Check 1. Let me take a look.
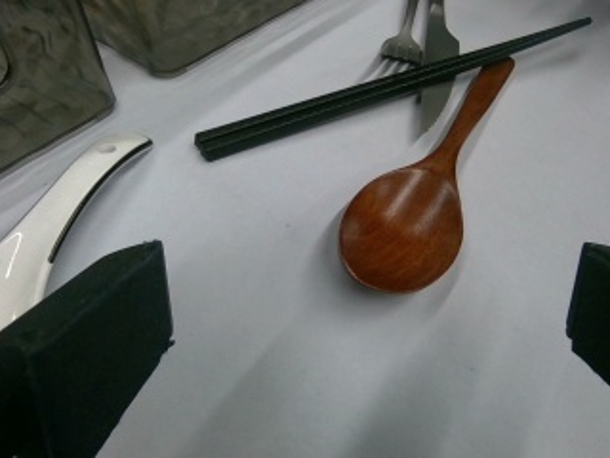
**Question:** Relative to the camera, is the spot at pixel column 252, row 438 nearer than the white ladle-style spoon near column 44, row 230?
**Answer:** yes

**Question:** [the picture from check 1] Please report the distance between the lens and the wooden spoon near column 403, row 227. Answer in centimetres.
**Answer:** about 14.0 centimetres

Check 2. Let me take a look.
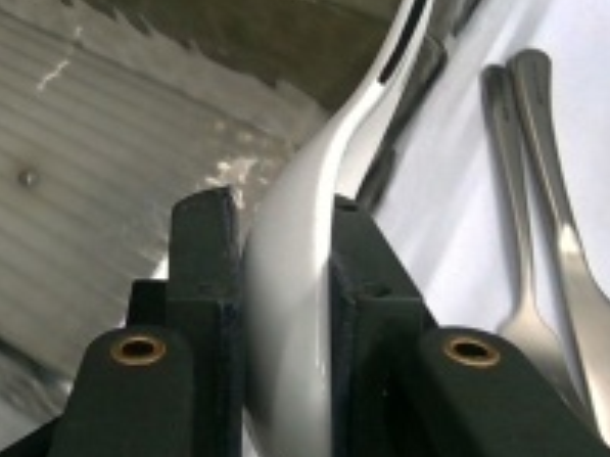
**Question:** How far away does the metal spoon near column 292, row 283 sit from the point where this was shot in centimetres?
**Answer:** about 8.9 centimetres

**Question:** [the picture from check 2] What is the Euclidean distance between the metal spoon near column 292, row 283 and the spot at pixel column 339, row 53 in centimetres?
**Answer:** about 17.3 centimetres

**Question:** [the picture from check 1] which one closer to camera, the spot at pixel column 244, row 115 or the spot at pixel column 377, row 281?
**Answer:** the spot at pixel column 377, row 281

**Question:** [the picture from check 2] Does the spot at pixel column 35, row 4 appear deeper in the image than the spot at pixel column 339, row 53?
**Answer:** yes

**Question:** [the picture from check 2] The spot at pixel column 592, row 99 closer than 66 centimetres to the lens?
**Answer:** yes

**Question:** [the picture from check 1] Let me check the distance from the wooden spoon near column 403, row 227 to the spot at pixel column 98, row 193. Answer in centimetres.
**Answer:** about 11.6 centimetres

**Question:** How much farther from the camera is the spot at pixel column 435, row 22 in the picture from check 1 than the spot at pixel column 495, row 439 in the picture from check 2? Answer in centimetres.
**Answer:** 19.1 centimetres

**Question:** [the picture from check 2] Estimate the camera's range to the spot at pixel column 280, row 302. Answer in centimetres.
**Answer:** about 8.9 centimetres

